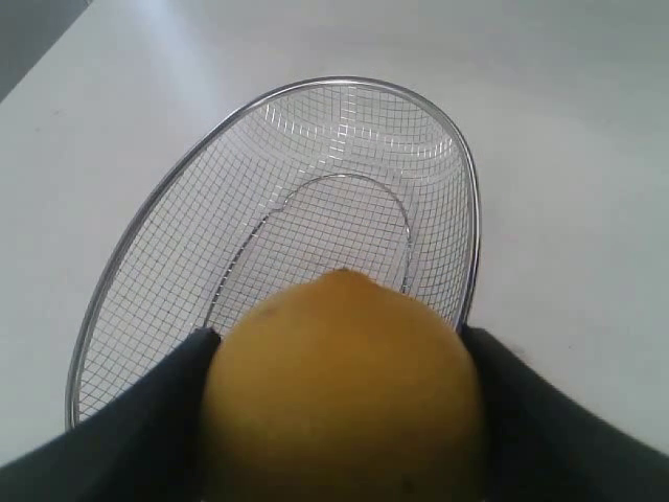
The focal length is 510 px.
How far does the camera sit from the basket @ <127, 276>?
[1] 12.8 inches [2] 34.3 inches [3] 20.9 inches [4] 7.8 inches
1
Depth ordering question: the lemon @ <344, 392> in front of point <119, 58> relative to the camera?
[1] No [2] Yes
2
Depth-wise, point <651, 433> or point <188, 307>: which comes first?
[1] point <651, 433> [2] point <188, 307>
1
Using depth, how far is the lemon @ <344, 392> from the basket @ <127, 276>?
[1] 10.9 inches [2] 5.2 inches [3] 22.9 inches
1
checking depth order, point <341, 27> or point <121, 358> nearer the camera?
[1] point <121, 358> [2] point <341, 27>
1
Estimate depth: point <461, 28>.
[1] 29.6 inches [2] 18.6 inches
2
